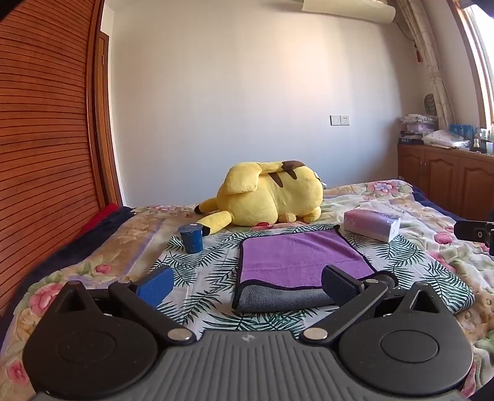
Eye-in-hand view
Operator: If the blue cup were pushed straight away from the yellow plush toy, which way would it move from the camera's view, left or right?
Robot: Left
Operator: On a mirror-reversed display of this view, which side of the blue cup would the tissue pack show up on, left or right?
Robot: Left
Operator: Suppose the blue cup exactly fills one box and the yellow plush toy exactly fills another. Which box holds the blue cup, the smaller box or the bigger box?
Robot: The smaller box
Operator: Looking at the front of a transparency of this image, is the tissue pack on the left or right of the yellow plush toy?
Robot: Right
